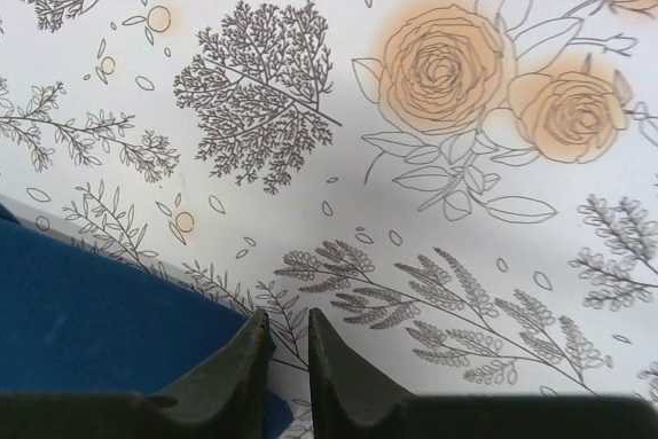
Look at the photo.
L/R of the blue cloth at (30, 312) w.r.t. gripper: left
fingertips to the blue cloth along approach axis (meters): 0.006
